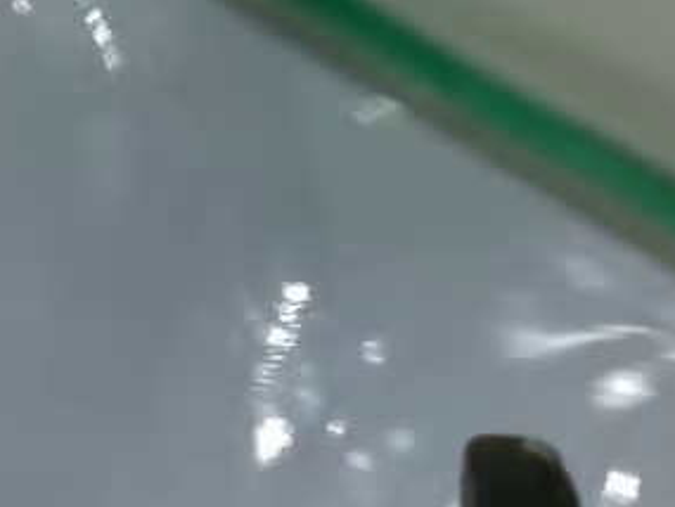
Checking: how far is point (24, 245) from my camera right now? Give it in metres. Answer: 0.359
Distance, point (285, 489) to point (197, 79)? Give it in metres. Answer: 0.099
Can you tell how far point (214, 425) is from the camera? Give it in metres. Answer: 0.343
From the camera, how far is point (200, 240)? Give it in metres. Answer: 0.344
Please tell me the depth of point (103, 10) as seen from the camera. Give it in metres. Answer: 0.354
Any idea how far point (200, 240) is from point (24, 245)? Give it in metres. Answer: 0.048
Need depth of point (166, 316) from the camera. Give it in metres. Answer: 0.347
